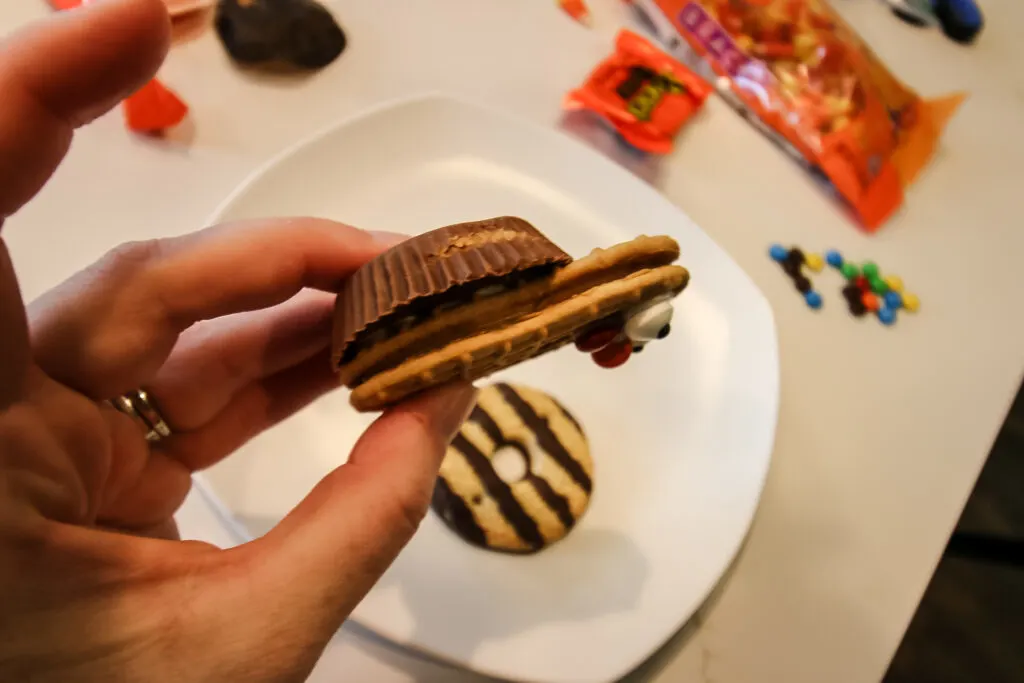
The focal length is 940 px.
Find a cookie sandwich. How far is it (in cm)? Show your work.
Location: (495, 305)
Edges: (335, 333), (688, 274)
Span in pixels = sqrt((688 - 335)^2 + (333 - 274)^2) = 358 px
Real span: about 6.6 cm
Distance from the camera = focal length * real span / span in pixels = 940 * 6.6 / 358 = 17.3 cm
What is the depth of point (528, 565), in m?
0.23
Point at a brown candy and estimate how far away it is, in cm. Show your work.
Location: (438, 275)
Edges: (336, 318), (543, 235)
Span in pixels = sqrt((543 - 336)^2 + (318 - 235)^2) = 223 px
Real span: about 4.1 cm
Distance from the camera = focal length * real span / span in pixels = 940 * 4.1 / 223 = 17.3 cm
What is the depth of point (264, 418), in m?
0.24
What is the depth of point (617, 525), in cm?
24.3
